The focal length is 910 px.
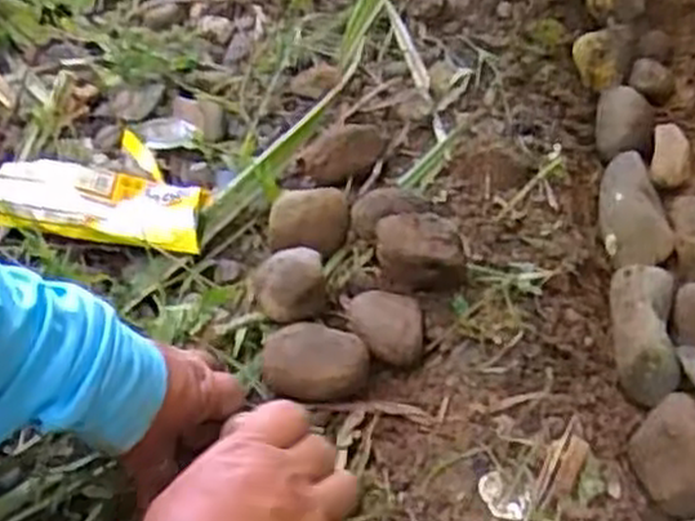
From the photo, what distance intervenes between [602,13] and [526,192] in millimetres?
215

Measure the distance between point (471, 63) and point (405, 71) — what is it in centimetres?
5.3

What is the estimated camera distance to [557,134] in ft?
2.166

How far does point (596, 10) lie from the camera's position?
2.435ft

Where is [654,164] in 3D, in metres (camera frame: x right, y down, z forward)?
(0.214, -0.067, 0.634)

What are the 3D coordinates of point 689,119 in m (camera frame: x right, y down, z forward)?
(0.250, -0.103, 0.665)

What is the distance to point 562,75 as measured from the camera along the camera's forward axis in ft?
2.289

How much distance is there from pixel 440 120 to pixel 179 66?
0.213 metres

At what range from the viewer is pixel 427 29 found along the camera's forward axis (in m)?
0.750

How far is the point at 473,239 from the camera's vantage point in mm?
610

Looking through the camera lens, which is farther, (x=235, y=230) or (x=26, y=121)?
(x=26, y=121)

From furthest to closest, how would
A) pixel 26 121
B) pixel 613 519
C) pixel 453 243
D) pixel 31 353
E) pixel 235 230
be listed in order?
pixel 26 121 → pixel 235 230 → pixel 453 243 → pixel 613 519 → pixel 31 353

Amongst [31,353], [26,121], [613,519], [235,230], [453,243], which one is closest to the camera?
[31,353]

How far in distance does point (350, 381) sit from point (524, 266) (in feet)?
0.453

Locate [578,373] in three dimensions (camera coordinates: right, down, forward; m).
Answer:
(0.138, 0.067, 0.541)

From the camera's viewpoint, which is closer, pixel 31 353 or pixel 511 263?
pixel 31 353

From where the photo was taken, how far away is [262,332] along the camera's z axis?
563mm

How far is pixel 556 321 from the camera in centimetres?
56.1

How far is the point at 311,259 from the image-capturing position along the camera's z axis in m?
0.564

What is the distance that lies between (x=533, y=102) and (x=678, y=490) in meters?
0.318

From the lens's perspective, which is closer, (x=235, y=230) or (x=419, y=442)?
(x=419, y=442)

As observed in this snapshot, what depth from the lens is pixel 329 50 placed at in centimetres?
75.2

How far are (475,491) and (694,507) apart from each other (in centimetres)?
12.0
